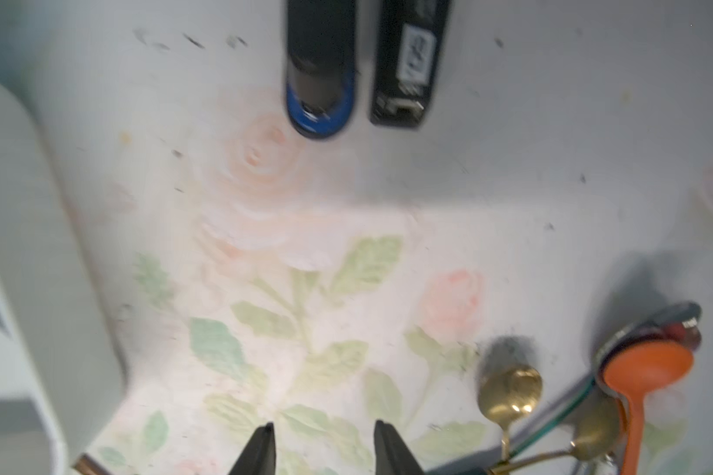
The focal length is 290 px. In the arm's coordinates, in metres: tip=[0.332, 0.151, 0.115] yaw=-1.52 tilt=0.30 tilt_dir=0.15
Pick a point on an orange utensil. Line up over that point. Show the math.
Orange utensil: pixel (653, 363)
Spot straight below the gripper: (320, 320)
Error right in the picture ~ 0.204 m
Error up in the picture ~ -0.016 m
Picture right, in the arm's axes = (cos(yaw), sin(yaw)) = (cos(-1.52), sin(-1.52)) = (0.051, -0.999)
Picture up, in the arm's axes = (-sin(yaw), cos(yaw)) = (0.999, 0.051)
Move = error right * picture right + error up * picture up = 0.204 * (0.051, -0.999) + (-0.016) * (0.999, 0.051) = (-0.006, -0.205) m
Target = tip + move = (0.332, 0.151) + (-0.006, -0.205) = (0.326, -0.054) m
Length of the move = sqrt((-0.006)**2 + (-0.205)**2) = 0.205 m
Lined up before moving (within 0.02 m)? 0.205 >= 0.02, so no
